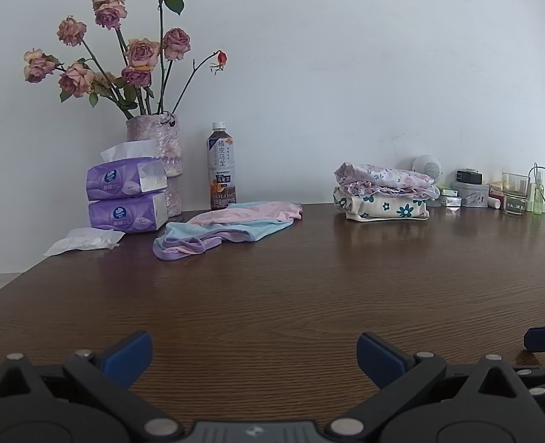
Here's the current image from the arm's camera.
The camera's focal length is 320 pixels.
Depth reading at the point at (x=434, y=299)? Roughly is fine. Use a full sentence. The depth of the point at (x=434, y=299) is 27 cm.
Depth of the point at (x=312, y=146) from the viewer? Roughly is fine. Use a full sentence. The z-distance from the camera to the point at (x=312, y=146) is 79 cm.
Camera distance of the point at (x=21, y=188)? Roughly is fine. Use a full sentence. Looking through the camera, the point at (x=21, y=188) is about 77 cm away.
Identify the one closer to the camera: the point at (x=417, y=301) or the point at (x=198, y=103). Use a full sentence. In the depth comparison of the point at (x=417, y=301) and the point at (x=198, y=103), the closer one is the point at (x=417, y=301).
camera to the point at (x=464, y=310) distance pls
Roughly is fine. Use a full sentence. The point at (x=464, y=310) lies at roughly 24 cm from the camera.
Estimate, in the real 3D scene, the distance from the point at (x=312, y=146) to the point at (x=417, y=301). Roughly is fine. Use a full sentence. Measured point to point, the point at (x=312, y=146) and the point at (x=417, y=301) are 59 cm apart.
